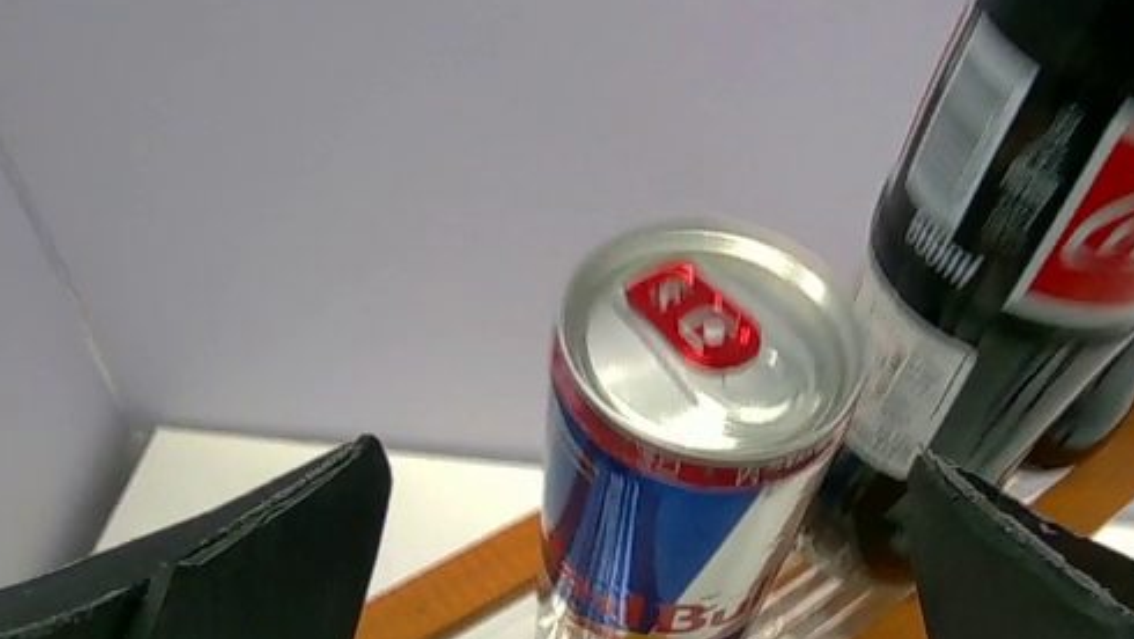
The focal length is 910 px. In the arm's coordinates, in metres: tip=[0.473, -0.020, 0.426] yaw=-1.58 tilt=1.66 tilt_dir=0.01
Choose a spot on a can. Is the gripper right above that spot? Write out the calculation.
Can: pixel (709, 357)
Where the gripper would land: (645, 469)
Error right in the picture ≈ 0.008 m
Error up in the picture ≈ 0.012 m
Picture right, in the arm's axes = (cos(yaw), sin(yaw)) = (cos(-1.58), sin(-1.58)) = (-0.009, -1.000)
Picture up, in the arm's axes = (-sin(yaw), cos(yaw)) = (1.000, -0.009)
Move = error right · picture right + error up · picture up = 0.008 · (-0.009, -1.000) + 0.012 · (1.000, -0.009) = (0.012, -0.008) m
Target = tip + move = (0.473, -0.020) + (0.012, -0.008) = (0.485, -0.028) m
Length of the move = √(0.012² + (-0.008)²) = 0.014 m
Lined up (within 0.02 m)? 0.014 < 0.02, so yes
